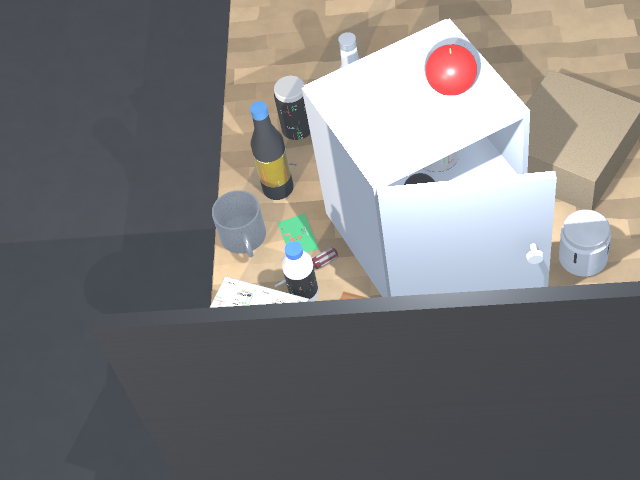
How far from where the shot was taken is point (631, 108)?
2.091 metres

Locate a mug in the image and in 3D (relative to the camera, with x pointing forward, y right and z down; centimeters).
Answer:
(239, 222), at (216.4, -15.1, -3.3)

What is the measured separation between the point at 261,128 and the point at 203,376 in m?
0.668

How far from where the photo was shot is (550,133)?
2081 millimetres

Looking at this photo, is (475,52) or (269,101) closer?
(475,52)

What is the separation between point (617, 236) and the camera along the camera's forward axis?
80.77 inches

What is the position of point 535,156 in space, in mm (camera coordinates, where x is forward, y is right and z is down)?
(2056, 383, -148)

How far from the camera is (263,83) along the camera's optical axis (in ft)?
7.750

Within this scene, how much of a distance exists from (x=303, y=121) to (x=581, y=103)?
1.710 feet

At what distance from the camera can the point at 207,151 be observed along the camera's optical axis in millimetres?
3090

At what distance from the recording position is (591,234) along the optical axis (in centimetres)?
194.8

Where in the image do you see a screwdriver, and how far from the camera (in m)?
(321, 260), 2.072 m

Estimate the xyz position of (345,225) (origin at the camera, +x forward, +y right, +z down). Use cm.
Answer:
(204.9, 4.5, -2.6)

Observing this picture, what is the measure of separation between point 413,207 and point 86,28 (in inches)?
76.22

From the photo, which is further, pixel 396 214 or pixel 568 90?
pixel 568 90

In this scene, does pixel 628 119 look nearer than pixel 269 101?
Yes

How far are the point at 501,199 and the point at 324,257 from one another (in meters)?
0.428

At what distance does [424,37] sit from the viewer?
6.251 ft

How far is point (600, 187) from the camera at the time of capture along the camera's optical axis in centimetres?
206.3
